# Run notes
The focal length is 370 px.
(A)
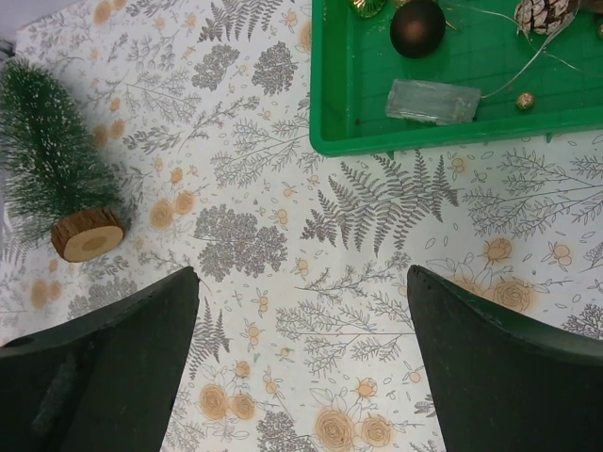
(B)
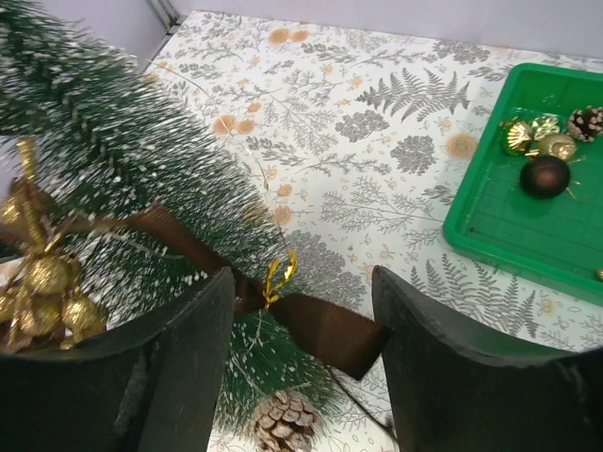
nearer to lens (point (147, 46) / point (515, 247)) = Point (515, 247).
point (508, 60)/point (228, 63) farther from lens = Point (228, 63).
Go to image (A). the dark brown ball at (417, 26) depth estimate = 0.314 meters.
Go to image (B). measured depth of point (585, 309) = 0.364 meters.
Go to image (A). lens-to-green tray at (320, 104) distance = 0.325 meters.
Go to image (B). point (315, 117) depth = 0.554 meters.
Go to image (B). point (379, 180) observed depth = 0.482 meters.
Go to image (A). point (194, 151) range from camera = 0.463 meters.
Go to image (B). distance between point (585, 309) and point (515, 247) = 0.086 meters.
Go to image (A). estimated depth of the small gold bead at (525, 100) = 0.299 meters.
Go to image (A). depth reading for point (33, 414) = 0.061 meters.
